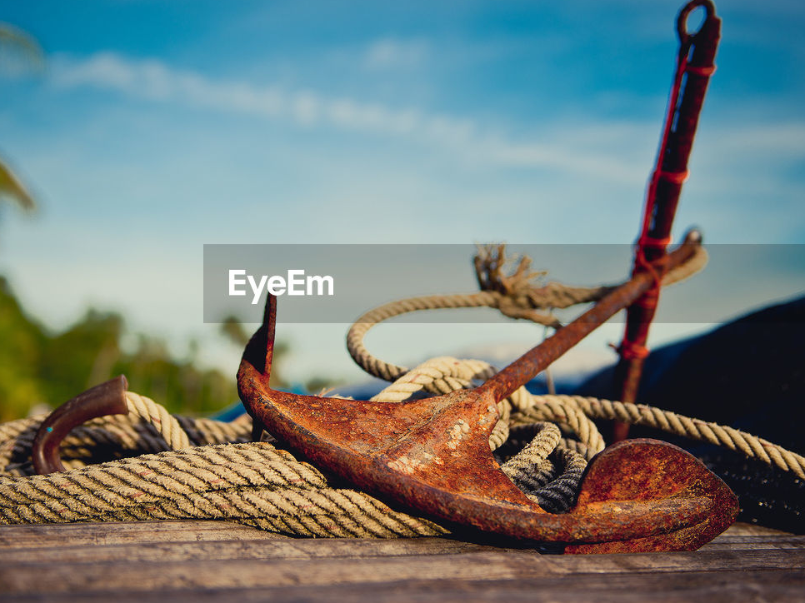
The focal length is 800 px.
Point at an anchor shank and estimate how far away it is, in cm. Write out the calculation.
Position in the image: (577, 331)
Opposite edges: (487, 395), (697, 241)
Apparent span = √((697 - 487)² + (395 - 241)²) = 260 px
Real span ≈ 17.8 cm
Distance from the camera = focal length · real span / apparent span = 800 · 17.8 / 260 = 54.8 cm
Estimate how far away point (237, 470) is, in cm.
41.9
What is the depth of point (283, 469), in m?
0.416
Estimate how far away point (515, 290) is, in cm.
71.5
